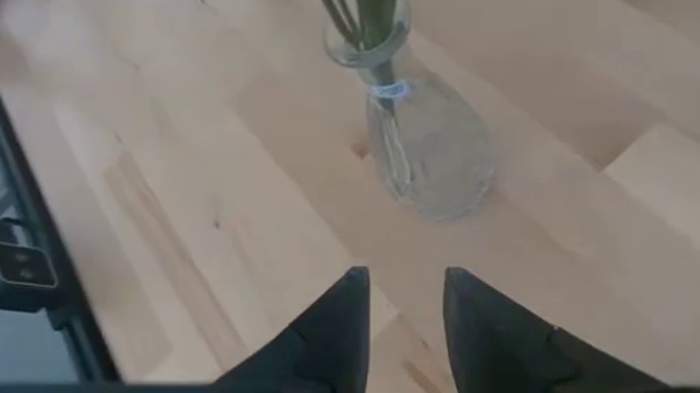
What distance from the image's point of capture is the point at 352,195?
31.4cm

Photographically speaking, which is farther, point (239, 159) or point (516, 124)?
point (239, 159)

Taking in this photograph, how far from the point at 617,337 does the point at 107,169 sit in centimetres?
41.0

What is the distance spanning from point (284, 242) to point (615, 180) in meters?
0.211

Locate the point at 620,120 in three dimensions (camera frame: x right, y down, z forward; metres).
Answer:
(0.159, -0.045, 0.266)

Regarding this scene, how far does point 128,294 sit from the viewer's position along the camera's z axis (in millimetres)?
357

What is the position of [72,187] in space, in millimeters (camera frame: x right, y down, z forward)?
(-250, -7, 424)

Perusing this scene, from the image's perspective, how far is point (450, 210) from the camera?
0.934 ft

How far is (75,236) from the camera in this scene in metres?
0.401

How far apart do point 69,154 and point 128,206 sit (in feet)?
0.346

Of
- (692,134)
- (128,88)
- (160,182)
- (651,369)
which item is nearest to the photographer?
(651,369)

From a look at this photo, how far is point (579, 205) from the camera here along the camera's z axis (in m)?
0.258

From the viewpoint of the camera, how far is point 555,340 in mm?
68

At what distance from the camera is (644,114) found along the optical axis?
0.858 ft

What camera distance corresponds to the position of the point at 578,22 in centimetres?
29.6

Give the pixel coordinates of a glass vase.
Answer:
(425, 147)

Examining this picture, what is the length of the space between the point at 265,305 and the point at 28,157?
1.061 feet

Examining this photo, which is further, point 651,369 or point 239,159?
point 239,159
